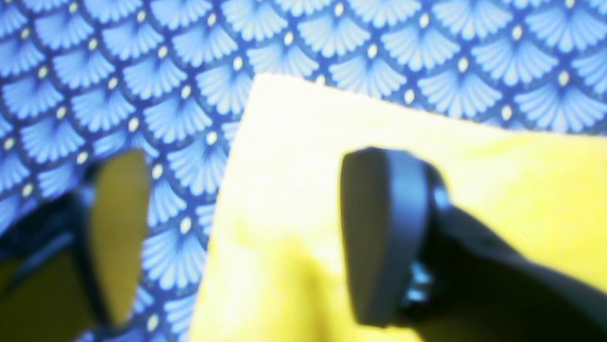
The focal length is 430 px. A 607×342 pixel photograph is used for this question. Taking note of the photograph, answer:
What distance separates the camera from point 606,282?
0.163 meters

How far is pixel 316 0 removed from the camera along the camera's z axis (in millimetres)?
214

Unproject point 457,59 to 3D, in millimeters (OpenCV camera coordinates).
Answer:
(65, -48, 199)

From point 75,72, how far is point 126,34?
0.032 meters

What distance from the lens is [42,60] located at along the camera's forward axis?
205 millimetres

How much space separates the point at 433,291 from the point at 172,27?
0.589 ft

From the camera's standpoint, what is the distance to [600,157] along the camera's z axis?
0.595ft

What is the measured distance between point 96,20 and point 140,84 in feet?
0.160

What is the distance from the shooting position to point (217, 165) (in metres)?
0.181

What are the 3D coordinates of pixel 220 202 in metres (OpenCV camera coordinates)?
(-0.035, 0.013, 0.175)

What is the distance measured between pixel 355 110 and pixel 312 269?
72 mm

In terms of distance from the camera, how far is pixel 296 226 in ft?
0.558

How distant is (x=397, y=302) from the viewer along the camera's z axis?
0.090 m

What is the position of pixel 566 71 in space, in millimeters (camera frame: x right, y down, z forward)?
(108, -41, 197)

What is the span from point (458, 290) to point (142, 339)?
0.408 feet

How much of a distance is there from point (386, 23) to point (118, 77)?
0.422 feet

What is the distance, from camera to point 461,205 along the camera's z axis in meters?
0.173

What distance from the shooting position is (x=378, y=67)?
7.85 inches
